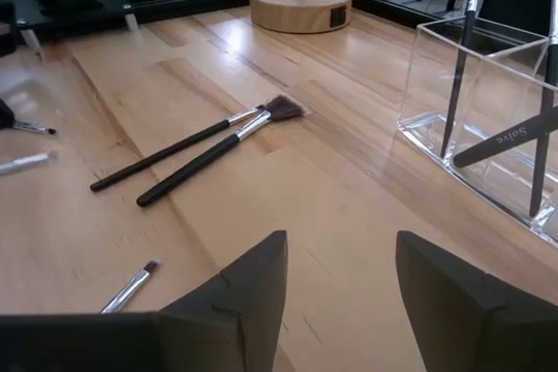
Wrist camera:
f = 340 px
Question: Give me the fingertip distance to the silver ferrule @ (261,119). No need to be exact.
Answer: Approximately 18 centimetres

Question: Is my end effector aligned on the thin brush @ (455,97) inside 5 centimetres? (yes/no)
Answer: No

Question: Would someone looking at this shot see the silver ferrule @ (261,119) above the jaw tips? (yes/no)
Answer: Yes

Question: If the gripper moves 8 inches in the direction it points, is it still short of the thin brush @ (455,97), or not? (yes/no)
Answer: No

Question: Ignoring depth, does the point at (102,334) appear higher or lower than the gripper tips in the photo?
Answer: Lower

